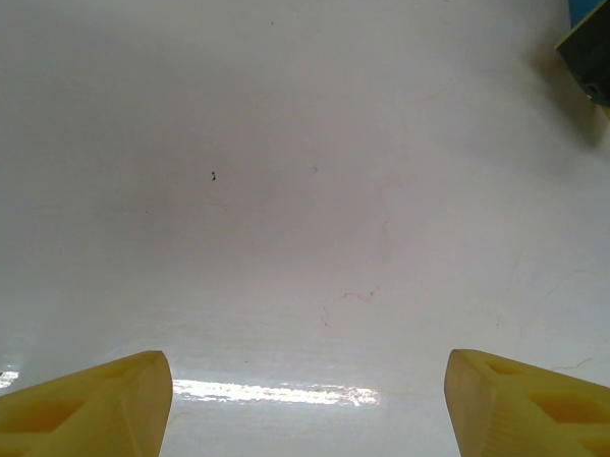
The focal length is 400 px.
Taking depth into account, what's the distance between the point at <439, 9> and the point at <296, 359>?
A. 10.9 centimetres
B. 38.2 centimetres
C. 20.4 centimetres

C.

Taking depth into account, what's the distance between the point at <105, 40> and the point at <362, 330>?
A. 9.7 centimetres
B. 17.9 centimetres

B.

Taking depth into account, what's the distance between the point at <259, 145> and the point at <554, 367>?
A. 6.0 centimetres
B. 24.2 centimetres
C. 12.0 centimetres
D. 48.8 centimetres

B.

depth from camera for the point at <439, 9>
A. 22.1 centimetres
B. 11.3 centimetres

A.

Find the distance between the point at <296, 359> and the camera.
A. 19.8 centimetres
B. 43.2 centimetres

A.

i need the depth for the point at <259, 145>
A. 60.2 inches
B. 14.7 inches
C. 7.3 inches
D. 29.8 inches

C.

